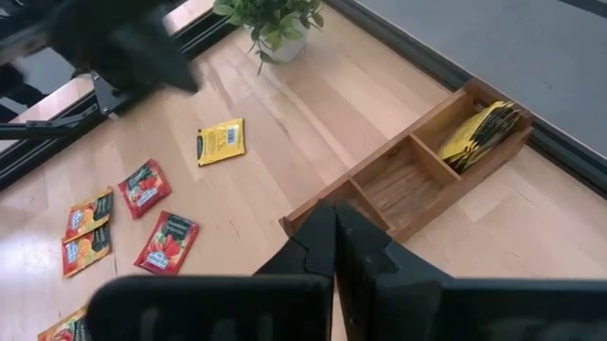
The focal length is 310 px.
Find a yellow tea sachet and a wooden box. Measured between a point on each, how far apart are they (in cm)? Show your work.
Yellow tea sachet: at (220, 137), depth ≈ 44.7 cm
Wooden box: at (401, 186), depth ≈ 33.4 cm
Difference across the image ≈ 23.5 cm
Depth difference = 44.7 - 33.4 = 11.3 cm
Total distance = √(difference across the image² + depth difference²) = √(23.5² + 11.3²) = 26.1 cm
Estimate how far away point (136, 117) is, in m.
0.535
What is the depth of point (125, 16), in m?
0.186
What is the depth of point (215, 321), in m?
0.035
